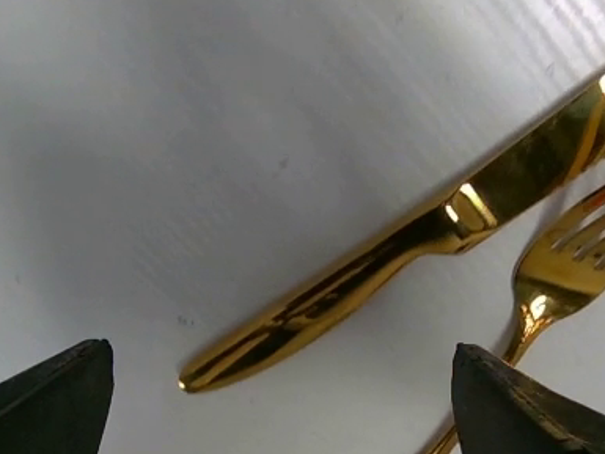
* **proximity winner the spot at <211, 33> vs the spot at <429, 377>:** spot at <211, 33>
* **depth to the spot at <74, 110> (centimeters):** 17.7
* **the spot at <211, 33> / the spot at <263, 435> distance (centimeters):** 13.9
* **the spot at <203, 230> depth estimate (centimeters):** 18.8
* **lens-to-spot at <423, 206> distance (centimeters):** 17.6
* **the spot at <263, 435> z distance from camera (centimeters):** 22.1
* **Distance (the spot at <516, 120>, the spot at <429, 377>) (centimeters):** 8.7
